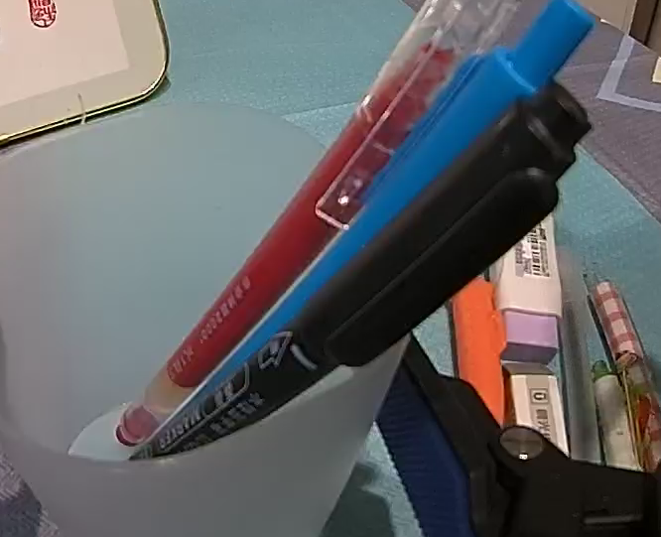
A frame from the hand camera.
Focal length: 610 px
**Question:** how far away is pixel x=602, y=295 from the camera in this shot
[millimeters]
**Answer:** 212 millimeters

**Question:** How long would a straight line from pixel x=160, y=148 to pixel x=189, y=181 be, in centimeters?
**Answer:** 0.9 centimeters

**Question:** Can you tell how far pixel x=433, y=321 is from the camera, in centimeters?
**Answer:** 20.7 centimeters

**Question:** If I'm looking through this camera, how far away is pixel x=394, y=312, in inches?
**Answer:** 2.8 inches

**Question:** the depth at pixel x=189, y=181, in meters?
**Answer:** 0.121 meters

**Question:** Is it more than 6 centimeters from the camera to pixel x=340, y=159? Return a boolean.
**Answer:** True

